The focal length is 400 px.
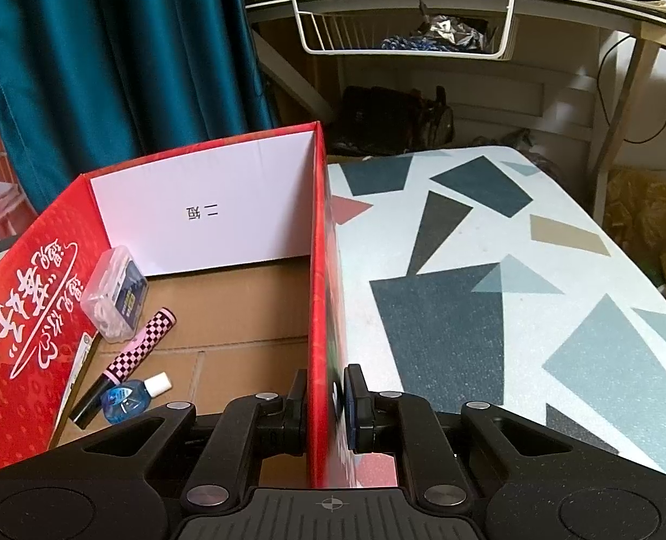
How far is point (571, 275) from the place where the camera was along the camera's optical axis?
12.26 inches

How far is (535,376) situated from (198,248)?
29.0 cm

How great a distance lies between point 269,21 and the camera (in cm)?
68.6

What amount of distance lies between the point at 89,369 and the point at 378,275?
0.257 meters

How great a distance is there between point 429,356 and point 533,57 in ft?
3.078

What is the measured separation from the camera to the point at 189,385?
26.5cm

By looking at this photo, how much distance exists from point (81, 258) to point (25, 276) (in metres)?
0.072

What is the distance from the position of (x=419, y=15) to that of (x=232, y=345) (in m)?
0.605

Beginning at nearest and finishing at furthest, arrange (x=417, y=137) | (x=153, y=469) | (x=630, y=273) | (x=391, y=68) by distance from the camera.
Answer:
1. (x=153, y=469)
2. (x=630, y=273)
3. (x=417, y=137)
4. (x=391, y=68)

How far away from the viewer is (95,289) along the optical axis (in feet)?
0.927

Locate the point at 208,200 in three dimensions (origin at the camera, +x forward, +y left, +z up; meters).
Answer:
(0.325, 0.104, 0.058)

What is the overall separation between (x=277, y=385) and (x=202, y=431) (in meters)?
0.179

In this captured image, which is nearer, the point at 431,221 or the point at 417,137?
the point at 431,221

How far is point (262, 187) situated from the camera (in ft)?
1.054

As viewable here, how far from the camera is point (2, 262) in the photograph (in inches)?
8.04

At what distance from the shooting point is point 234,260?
1.151 feet

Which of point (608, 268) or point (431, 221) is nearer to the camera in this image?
point (608, 268)

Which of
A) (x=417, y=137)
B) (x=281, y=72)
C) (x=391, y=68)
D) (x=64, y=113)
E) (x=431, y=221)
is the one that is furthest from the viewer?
(x=391, y=68)

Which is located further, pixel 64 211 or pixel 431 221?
pixel 431 221

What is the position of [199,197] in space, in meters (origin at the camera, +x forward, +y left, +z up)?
(0.323, 0.111, 0.061)

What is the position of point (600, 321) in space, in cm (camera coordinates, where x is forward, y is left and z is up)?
(26.6, -21.0, -3.9)

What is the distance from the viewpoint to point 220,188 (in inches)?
12.62

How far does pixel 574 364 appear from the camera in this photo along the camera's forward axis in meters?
0.240
